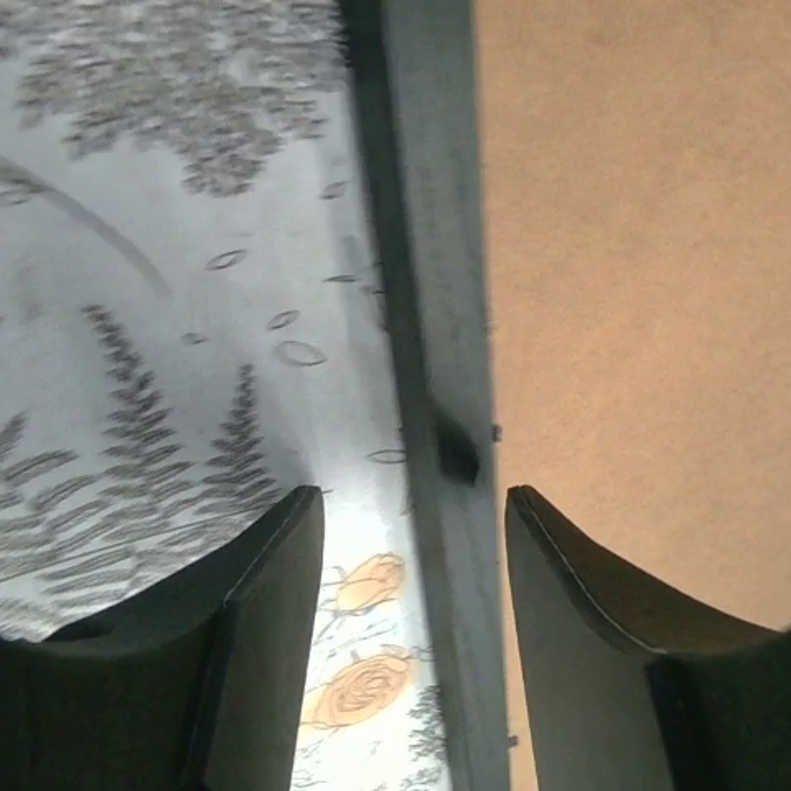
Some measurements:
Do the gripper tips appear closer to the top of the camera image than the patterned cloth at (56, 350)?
No
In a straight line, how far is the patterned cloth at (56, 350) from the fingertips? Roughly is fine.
Around 7 cm
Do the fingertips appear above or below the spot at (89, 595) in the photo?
Above
